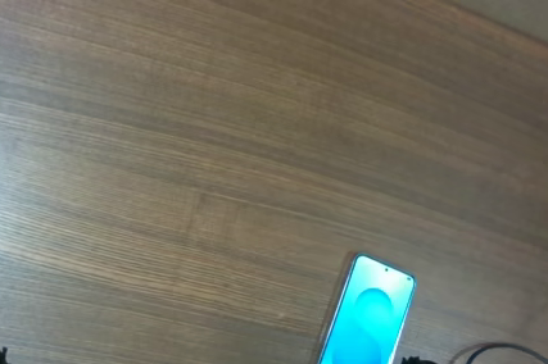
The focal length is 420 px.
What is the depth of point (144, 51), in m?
0.39
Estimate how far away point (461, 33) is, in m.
0.46
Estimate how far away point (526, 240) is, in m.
0.46
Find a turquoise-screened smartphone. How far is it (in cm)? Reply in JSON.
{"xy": [377, 287], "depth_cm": 40.6}
